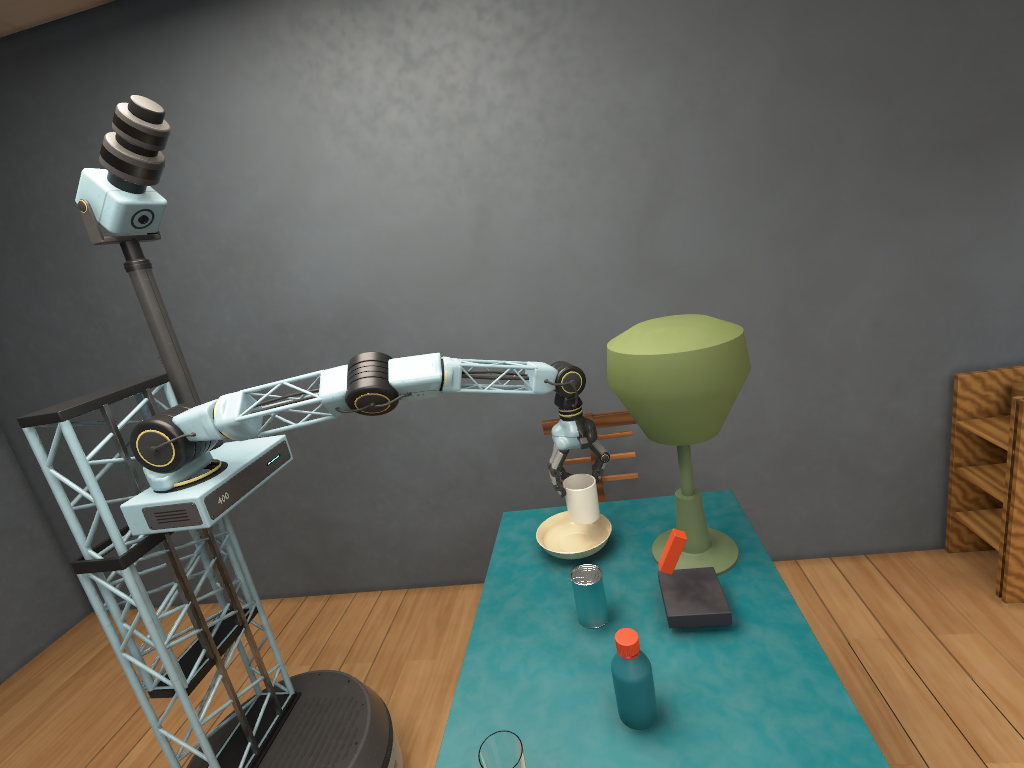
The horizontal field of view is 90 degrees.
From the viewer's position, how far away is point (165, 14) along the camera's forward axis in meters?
1.919

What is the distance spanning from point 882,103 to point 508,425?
1.772 metres

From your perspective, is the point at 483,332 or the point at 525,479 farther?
the point at 525,479

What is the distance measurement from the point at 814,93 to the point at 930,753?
6.719 feet

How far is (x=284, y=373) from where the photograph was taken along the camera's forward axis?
7.542 feet

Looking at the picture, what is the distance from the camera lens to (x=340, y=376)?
113.6cm

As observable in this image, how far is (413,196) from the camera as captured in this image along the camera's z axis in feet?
6.560

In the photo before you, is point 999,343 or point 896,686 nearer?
point 896,686

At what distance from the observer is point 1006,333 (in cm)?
187.6

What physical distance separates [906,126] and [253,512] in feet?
10.324

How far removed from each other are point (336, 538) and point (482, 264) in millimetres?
1537

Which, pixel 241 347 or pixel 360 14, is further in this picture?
pixel 241 347

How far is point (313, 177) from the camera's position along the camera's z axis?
202.7cm

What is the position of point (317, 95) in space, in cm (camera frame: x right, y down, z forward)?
(-73.9, -109.6, 193.5)

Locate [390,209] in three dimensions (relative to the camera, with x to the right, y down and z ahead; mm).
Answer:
(-483, -694, 2026)

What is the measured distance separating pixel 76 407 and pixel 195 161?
140.8 centimetres

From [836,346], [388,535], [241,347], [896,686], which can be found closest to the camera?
[896,686]

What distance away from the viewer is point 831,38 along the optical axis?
1681 millimetres

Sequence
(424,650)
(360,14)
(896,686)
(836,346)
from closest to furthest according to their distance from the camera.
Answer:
(896,686) < (360,14) < (836,346) < (424,650)

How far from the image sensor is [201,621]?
132.1 centimetres

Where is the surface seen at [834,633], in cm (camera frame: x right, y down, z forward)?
(117.3, 90.8, 185.2)

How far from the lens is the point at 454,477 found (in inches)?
92.35

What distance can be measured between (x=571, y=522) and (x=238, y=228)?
181.1 cm
